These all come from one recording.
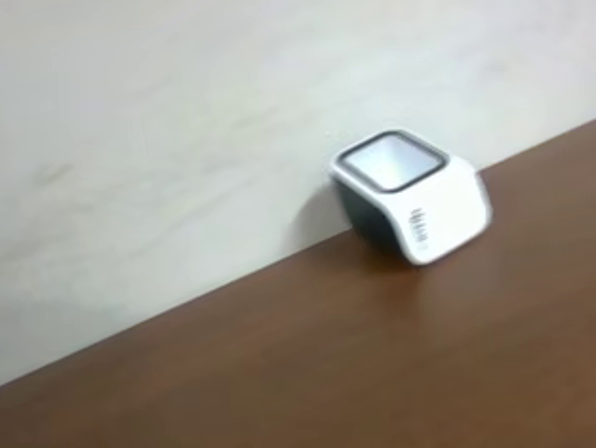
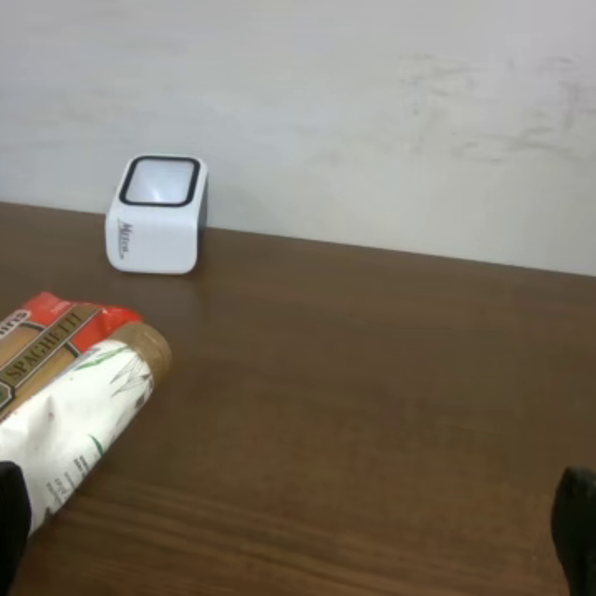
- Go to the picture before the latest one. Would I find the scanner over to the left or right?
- right
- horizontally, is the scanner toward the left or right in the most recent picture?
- left
